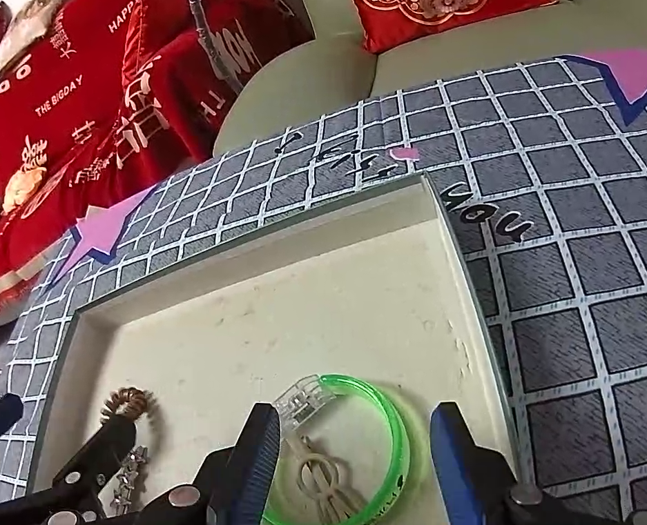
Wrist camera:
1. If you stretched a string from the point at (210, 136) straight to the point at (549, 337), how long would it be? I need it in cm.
75.6 centimeters
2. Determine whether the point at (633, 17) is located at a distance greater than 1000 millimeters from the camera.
no
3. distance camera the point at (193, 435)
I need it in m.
0.211 meters
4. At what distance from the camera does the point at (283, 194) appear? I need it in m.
0.322 meters
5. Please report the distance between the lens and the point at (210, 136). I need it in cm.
79.1 centimeters
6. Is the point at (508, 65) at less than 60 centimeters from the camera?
yes
